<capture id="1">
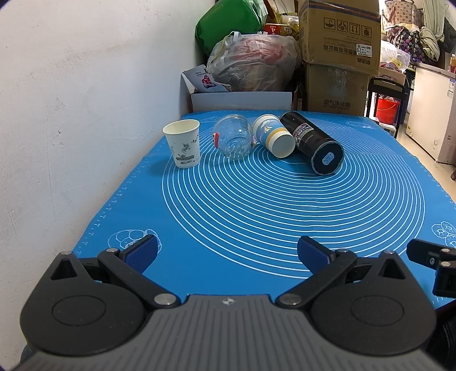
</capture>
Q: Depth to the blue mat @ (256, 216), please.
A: 28.9 centimetres.
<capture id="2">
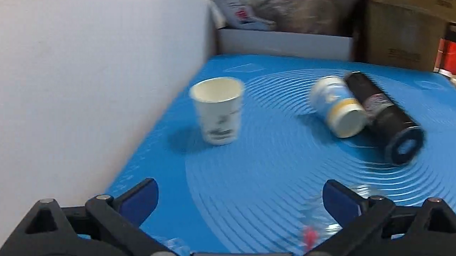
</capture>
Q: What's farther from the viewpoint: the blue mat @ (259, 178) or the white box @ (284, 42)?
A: The white box is the farther one.
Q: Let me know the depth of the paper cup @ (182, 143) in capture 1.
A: 37.1 centimetres from the camera.
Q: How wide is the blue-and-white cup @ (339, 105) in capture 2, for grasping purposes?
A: Looks like 5.6 centimetres.
